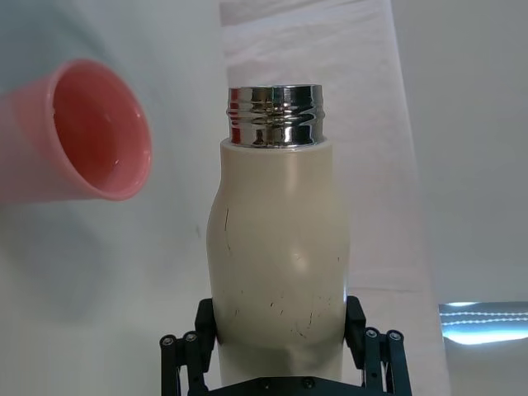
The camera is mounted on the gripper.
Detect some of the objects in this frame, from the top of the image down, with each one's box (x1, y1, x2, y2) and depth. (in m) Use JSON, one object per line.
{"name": "white cloth", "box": [220, 0, 450, 396], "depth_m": 0.596}
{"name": "white cloth", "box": [0, 0, 228, 396], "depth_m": 0.236}
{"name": "pink cup", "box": [0, 59, 152, 203], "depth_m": 0.187}

